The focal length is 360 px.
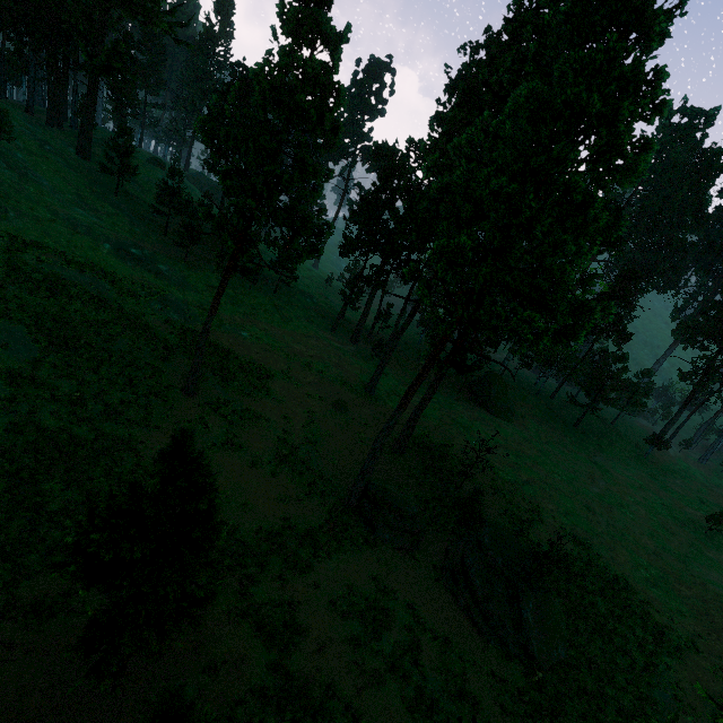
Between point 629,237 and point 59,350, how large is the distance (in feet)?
285

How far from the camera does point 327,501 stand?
78.0 ft

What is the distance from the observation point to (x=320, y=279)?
3054 inches

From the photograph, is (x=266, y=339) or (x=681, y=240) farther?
(x=681, y=240)

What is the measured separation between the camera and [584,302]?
16.9m

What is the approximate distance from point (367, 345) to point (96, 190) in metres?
40.9

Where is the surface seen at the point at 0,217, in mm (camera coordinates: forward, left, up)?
(28578, 28533, 11387)

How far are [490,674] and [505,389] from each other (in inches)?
1682

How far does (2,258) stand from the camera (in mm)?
25719

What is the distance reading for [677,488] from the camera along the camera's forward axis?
177ft

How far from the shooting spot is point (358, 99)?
6762cm

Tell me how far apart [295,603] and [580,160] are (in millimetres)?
24345

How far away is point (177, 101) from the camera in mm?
72812

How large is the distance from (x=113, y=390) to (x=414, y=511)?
20.0 meters

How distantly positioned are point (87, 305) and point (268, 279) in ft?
102

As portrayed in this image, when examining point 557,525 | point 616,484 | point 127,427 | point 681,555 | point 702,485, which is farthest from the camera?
point 702,485

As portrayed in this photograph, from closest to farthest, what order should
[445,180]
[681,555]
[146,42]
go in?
[445,180], [681,555], [146,42]

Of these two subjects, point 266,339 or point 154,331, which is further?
point 266,339

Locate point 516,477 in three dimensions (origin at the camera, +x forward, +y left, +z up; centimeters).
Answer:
(3766, -1618, -1206)

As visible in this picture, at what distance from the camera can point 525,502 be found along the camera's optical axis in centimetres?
3378

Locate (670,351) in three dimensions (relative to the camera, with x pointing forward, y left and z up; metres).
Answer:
(76.06, -65.01, 2.02)

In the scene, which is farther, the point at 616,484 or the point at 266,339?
the point at 616,484

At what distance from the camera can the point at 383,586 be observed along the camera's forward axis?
19.5 metres
